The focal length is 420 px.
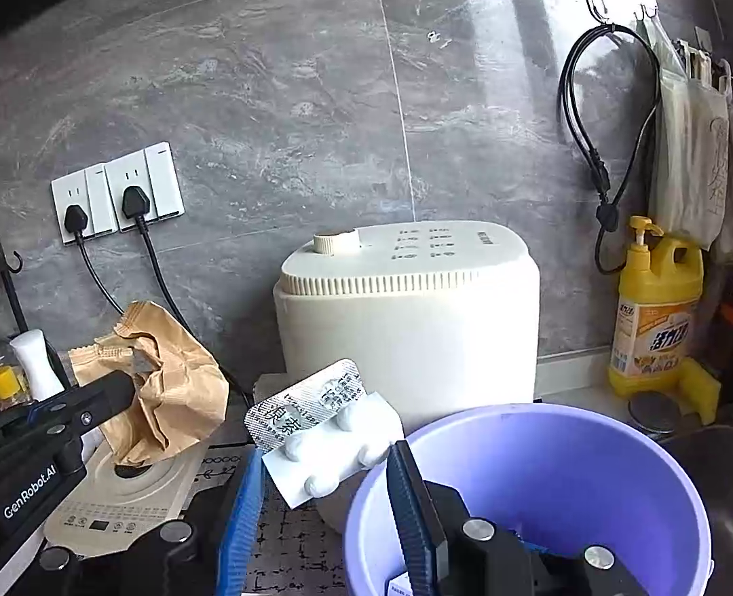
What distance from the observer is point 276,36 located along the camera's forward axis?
39.7 centimetres

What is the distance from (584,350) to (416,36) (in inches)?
18.38

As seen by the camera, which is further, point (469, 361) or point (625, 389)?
point (625, 389)

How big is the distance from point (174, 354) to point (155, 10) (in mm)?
450

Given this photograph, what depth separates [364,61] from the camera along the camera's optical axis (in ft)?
1.363

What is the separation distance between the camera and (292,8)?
387 mm

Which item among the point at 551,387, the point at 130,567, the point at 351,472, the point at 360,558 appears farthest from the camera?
the point at 551,387

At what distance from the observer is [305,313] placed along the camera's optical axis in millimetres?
273

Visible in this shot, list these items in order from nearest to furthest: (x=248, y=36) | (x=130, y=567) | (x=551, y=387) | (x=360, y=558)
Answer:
1. (x=130, y=567)
2. (x=360, y=558)
3. (x=248, y=36)
4. (x=551, y=387)

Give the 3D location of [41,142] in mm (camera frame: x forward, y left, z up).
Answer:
(392, 410, 221)

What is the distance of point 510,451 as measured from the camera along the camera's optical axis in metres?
0.262

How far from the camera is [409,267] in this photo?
27.0cm

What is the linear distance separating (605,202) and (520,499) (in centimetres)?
37.3

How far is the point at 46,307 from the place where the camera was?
46.3 centimetres

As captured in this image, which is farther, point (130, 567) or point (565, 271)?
point (565, 271)

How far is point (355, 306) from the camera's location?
0.842 feet

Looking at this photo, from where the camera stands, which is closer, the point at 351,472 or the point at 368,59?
the point at 351,472

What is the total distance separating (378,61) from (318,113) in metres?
0.092

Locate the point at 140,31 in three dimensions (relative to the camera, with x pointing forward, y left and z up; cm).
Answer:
(37.1, 25.4, 33.2)

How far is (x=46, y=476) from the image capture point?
0.278 feet

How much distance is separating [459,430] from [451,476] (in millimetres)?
35

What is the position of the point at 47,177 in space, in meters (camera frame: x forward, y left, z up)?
(0.409, 0.404, 0.172)

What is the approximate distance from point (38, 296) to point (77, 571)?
1.881 feet
